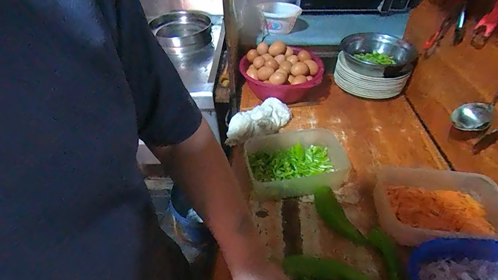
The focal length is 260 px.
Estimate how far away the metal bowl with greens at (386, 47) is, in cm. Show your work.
Opposite edges: (340, 48), (417, 53)
Actual span: about 23.7 cm
Span in the image = sqrt((417 - 340)^2 + (53 - 48)^2) = 77 px
Distance = focal length * actual span / span in the image = 260 * 23.7 / 77 = 80.0 cm
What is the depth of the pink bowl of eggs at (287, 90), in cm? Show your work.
Opposite edges: (239, 71), (324, 71)
Actual span: about 26.9 cm
Span in the image = 324 - 239 = 85 px
Distance = focal length * actual span / span in the image = 260 * 26.9 / 85 = 82.3 cm
